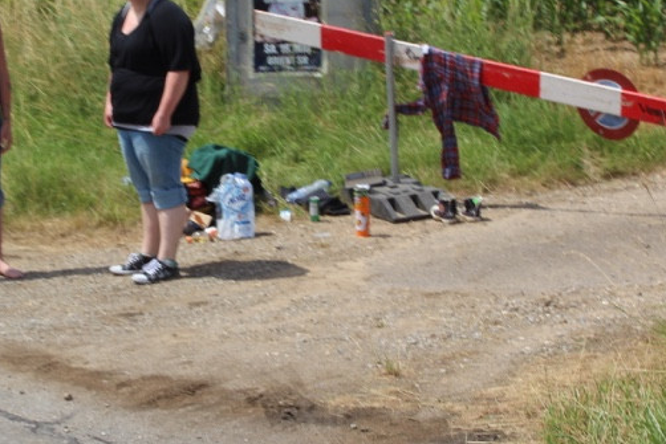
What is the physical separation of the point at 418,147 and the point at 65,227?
2.78 m

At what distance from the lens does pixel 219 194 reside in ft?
31.0

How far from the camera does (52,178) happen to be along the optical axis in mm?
10547

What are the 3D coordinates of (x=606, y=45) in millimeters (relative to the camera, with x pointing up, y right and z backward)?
(1714, 2642, -13927)

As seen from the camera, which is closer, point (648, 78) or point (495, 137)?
point (495, 137)

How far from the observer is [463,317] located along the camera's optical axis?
7.22m

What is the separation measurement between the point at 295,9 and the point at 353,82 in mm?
798

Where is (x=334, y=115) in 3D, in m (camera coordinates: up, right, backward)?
(0.87, 0.02, -11.56)

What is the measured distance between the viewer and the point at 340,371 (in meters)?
6.43

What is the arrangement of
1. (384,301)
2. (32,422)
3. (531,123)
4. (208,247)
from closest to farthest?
(32,422)
(384,301)
(208,247)
(531,123)

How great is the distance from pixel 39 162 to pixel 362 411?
5785mm

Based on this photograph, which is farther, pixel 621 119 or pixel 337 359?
pixel 621 119

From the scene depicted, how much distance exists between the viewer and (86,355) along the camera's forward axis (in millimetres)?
6812

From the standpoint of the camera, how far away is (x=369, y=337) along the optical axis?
695 cm

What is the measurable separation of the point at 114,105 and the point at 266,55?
3.93m

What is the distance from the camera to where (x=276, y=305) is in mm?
7645

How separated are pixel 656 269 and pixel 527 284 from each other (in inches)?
27.9

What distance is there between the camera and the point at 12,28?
43.8ft

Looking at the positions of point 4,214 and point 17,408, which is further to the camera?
point 4,214

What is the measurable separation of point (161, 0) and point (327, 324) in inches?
83.8

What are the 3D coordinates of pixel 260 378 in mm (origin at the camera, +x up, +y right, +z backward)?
(-700, -325, -6358)

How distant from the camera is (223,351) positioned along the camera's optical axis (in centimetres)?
680

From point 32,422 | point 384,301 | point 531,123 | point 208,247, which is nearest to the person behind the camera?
point 32,422
